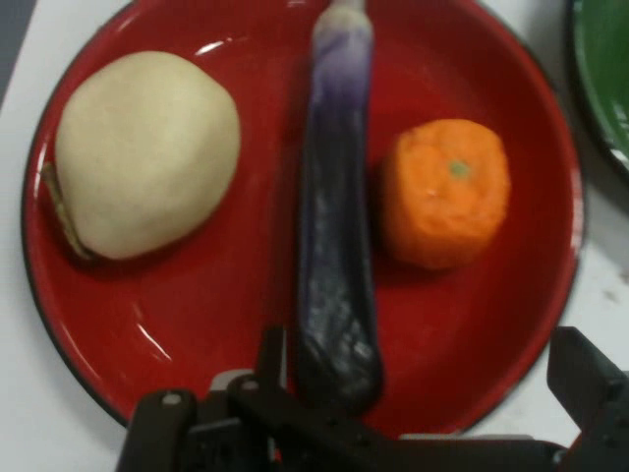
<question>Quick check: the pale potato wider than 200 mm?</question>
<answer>no</answer>
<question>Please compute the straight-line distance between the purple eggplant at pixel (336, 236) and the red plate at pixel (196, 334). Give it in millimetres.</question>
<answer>approximately 86 mm</answer>
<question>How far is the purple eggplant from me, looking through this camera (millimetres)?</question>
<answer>approximately 250 mm</answer>
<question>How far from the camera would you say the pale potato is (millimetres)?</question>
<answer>approximately 243 mm</answer>
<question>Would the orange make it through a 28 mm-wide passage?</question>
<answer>no</answer>
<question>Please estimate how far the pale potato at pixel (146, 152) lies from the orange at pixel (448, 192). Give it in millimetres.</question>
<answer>approximately 124 mm</answer>
